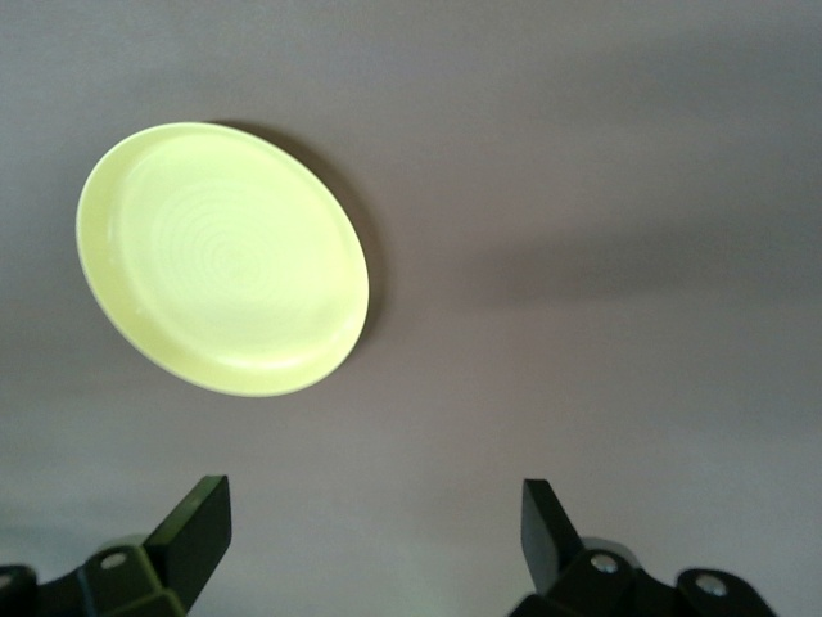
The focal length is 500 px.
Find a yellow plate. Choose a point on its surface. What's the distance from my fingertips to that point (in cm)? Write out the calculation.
Where the fingertips would meet: pixel (381, 491), depth ≈ 16.4 cm
Yellow plate: pixel (224, 262), depth ≈ 32.4 cm
Forward = object depth - fingertip depth = 32.4 - 16.4 = 16.0 cm
Right of the fingertips ≈ -11.3 cm
Down from the fingertips ≈ -9.1 cm
Distance = √(forward² + right² + down²) = √(16.0² + (-11.3)² + (-9.1)²) = 21.6 cm
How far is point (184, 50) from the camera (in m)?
0.27
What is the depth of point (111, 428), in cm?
41.7
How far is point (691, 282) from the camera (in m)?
0.30
